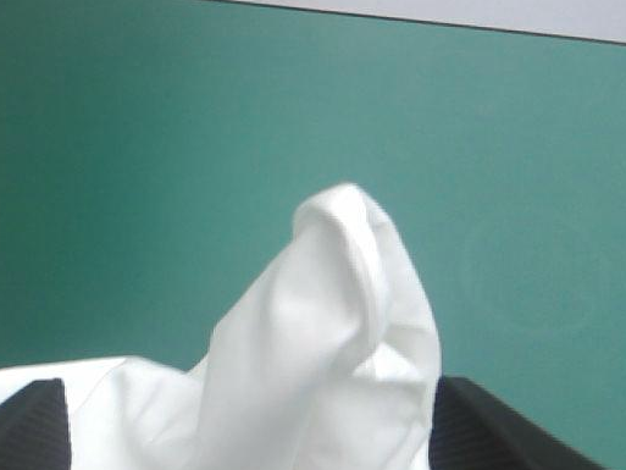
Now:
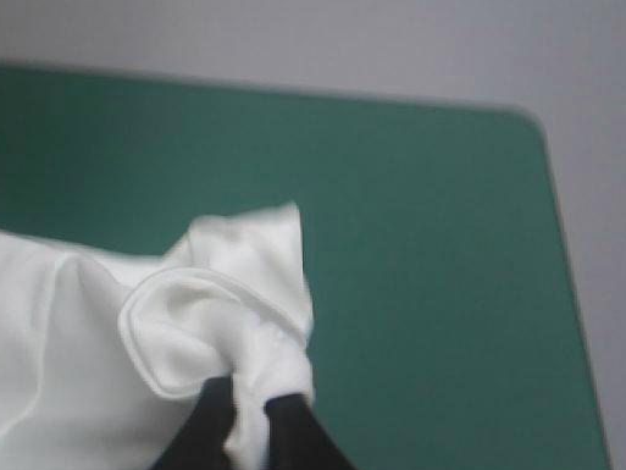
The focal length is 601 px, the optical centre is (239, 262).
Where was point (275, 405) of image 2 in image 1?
on the gripper
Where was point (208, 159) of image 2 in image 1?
[293, 142]
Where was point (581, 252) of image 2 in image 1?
out of view
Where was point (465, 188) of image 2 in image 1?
out of view
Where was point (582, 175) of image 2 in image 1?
out of view
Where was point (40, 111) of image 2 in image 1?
[10, 39]
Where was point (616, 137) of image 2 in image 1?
out of view
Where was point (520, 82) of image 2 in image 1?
out of view
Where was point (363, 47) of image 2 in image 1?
out of view
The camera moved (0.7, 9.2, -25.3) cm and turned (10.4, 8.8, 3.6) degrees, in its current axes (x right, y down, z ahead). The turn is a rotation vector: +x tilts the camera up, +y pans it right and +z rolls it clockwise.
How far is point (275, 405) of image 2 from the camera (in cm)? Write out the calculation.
In image 1: it moves with the camera, so can't triangulate
Depth by eye ≈ 10.4 cm
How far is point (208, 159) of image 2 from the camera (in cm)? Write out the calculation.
In image 1: (293, 142)
Lens distortion: small
Corrected for the turn = (293, 142) rotated by (-10.4, -8.8, -3.6) degrees = (196, 253)
Shift in y = 253 - 159 = 94 px
Pixels from centre = 253 - 262 = -9 px
Depth = (focal length · move down - pixels from centre · move ahead) / shift = (601 · 9.2 - (-9) · (-25.3)) / 94 = (5529.2 - 227.7) / 94 = 5301.5 / 94 = 56.4 cm
